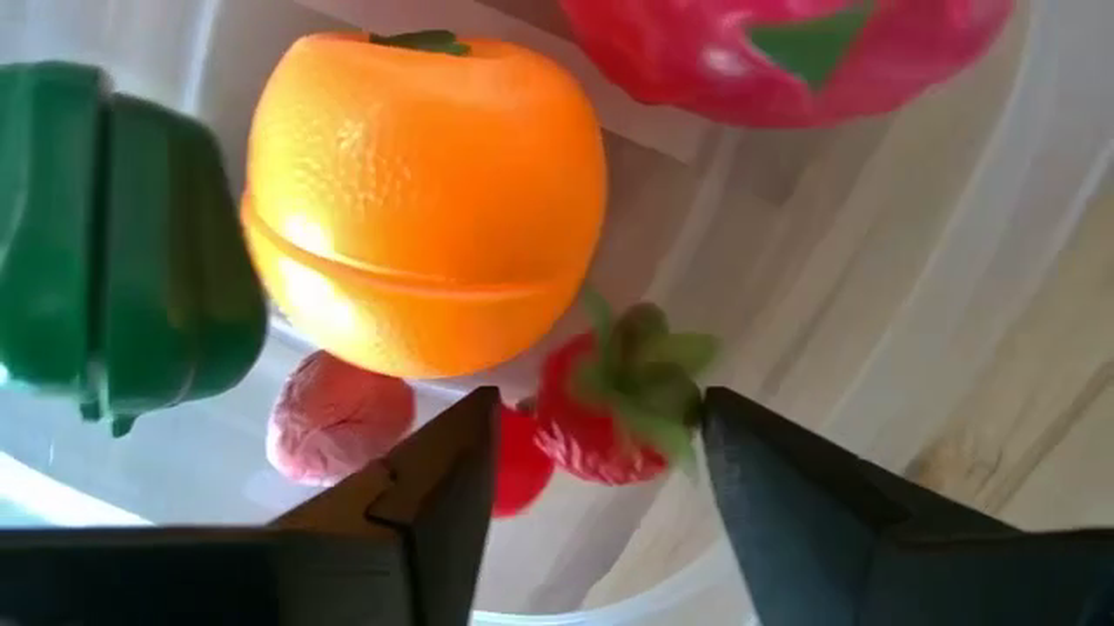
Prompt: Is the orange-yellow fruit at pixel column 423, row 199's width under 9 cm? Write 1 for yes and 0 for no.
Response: 1

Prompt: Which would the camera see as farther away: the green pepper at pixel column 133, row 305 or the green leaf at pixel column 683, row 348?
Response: the green leaf

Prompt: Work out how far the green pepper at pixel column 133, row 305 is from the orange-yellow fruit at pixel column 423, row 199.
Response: about 4.3 cm

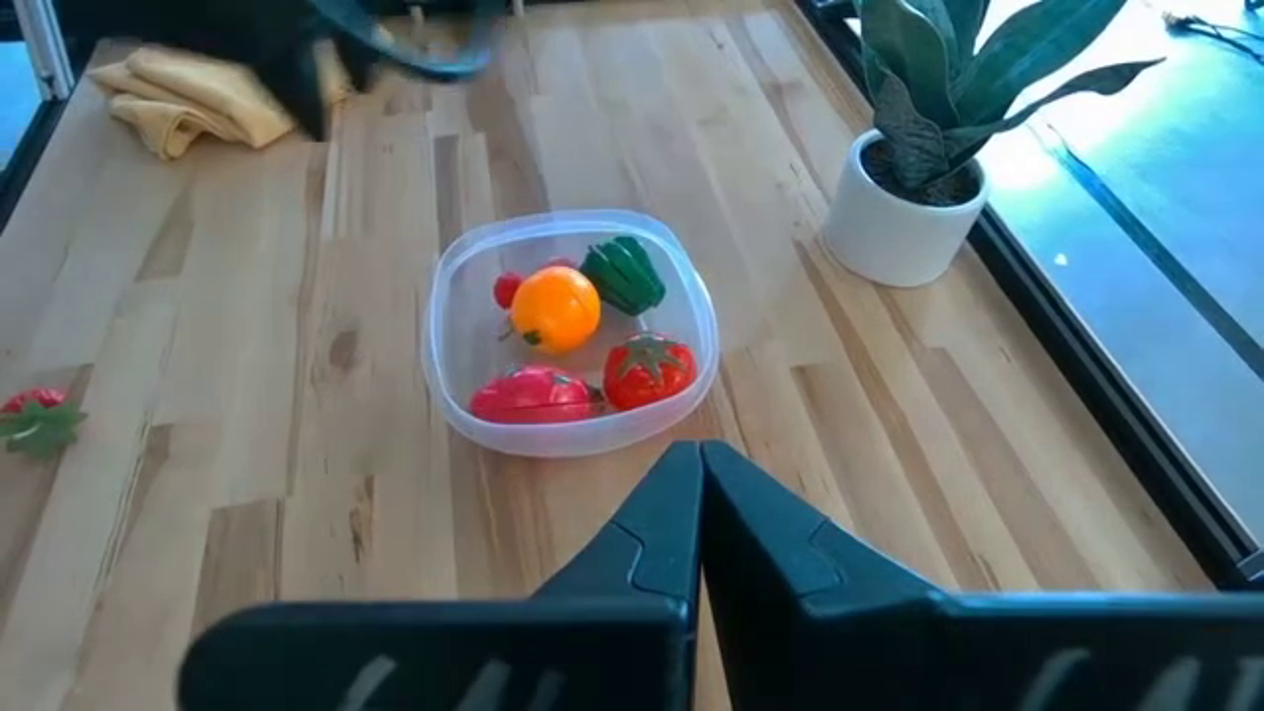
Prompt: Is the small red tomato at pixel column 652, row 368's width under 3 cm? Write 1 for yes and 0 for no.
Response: 0

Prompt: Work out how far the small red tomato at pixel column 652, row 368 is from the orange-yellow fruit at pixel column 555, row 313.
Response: about 7.3 cm

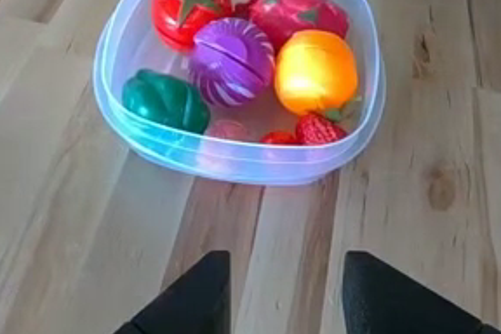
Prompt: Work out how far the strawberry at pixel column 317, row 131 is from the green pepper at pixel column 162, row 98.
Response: about 9.0 cm

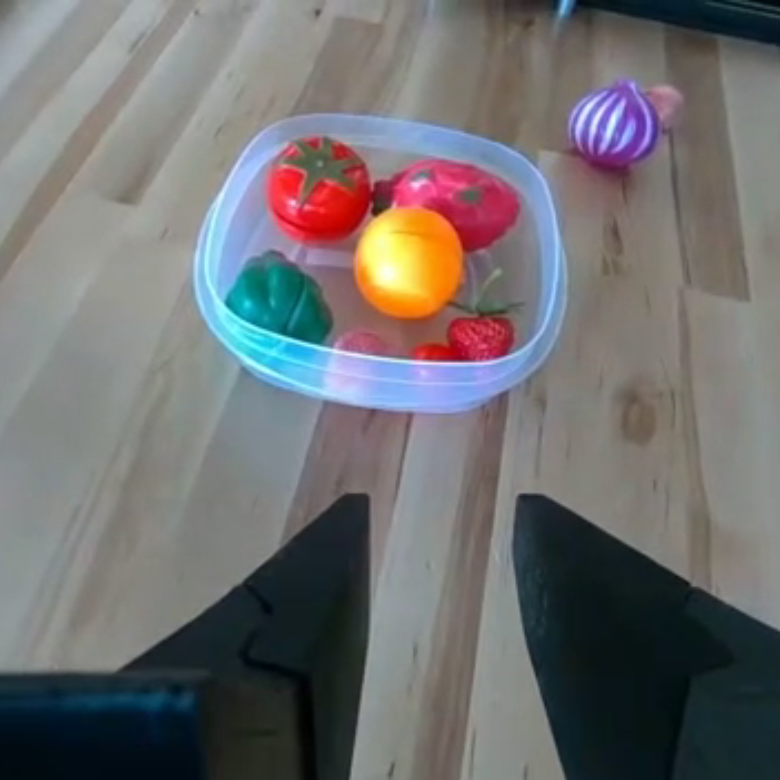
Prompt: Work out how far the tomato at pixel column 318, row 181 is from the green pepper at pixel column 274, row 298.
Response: about 7.5 cm

